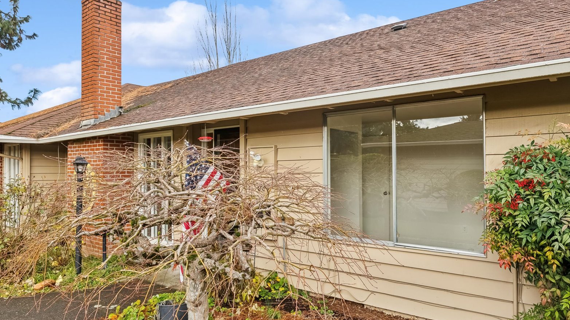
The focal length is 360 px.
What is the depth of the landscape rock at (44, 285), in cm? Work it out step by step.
Edges: (33, 287), (55, 281)
Real size ≈ 37.5 cm
Size in pixels = √((55 − 33)² + (287 − 281)²) = 23 px
Distance from the camera = focal length × real size / size in pixels = 360 × 37.5 / 23 = 587.0 cm
